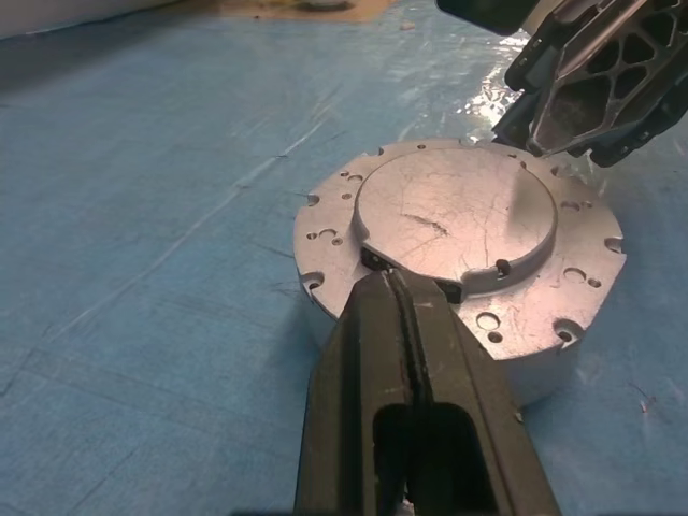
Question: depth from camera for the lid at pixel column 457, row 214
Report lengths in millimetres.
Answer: 124

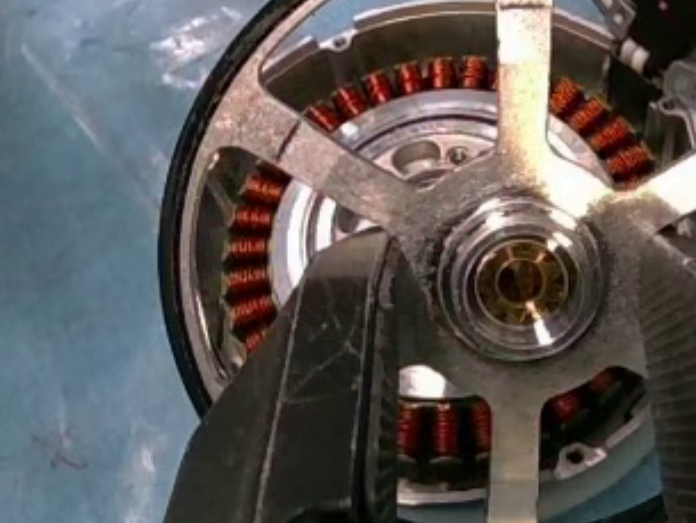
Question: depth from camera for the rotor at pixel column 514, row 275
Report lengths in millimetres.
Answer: 100

